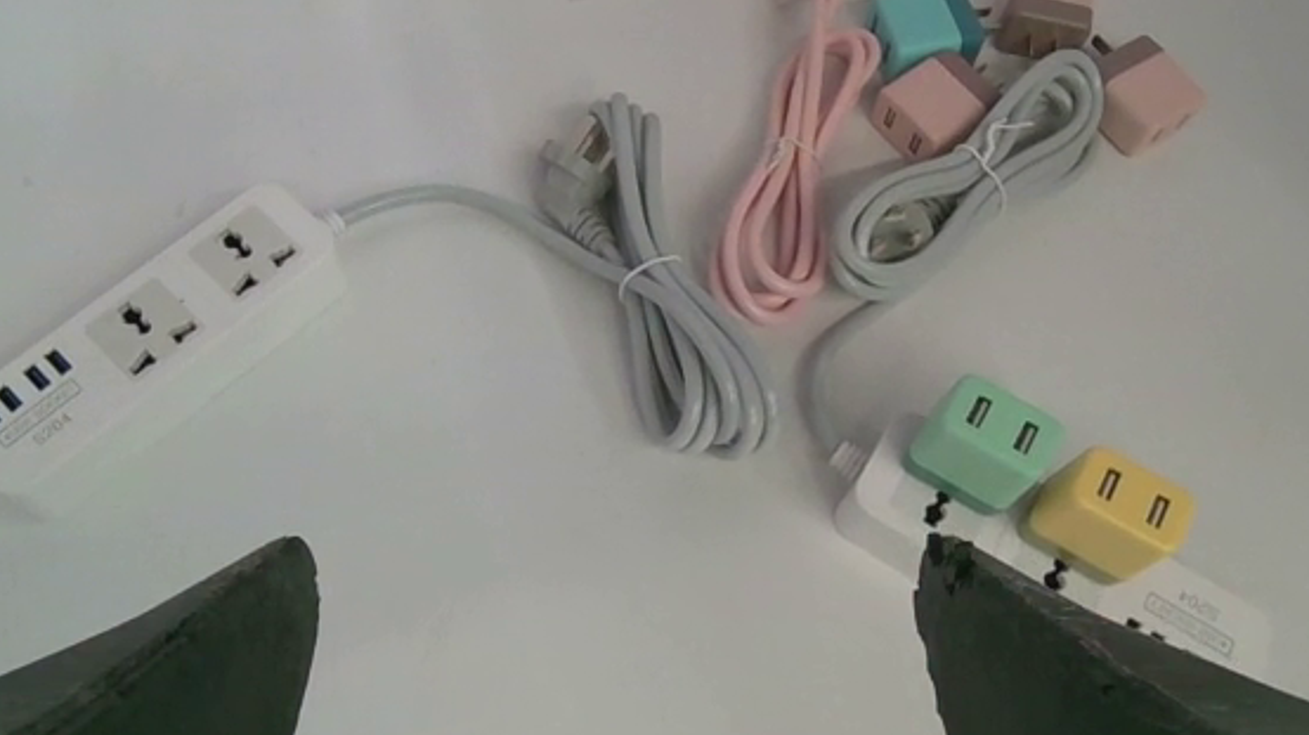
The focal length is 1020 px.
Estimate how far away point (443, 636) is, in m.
0.382
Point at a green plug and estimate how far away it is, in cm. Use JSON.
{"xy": [986, 443], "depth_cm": 34.3}
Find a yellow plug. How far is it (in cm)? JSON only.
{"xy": [1111, 511], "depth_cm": 33.7}
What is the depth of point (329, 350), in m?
0.425
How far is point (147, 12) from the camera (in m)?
0.493
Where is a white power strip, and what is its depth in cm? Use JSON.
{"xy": [109, 381], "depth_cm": 38.3}
